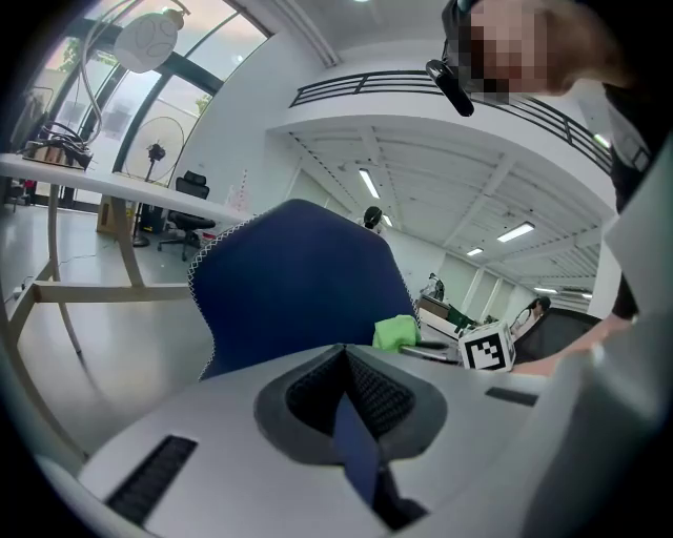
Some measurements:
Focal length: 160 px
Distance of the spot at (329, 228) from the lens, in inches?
I'd estimate 12.6 inches.

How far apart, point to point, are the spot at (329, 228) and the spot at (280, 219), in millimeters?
Best guess: 100 millimeters.

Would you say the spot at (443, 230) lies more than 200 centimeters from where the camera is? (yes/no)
Yes

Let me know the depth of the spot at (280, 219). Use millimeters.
Approximately 284 millimeters.

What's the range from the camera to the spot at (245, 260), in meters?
0.238 meters, roughly.

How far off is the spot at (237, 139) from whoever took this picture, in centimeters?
206.5 centimeters.

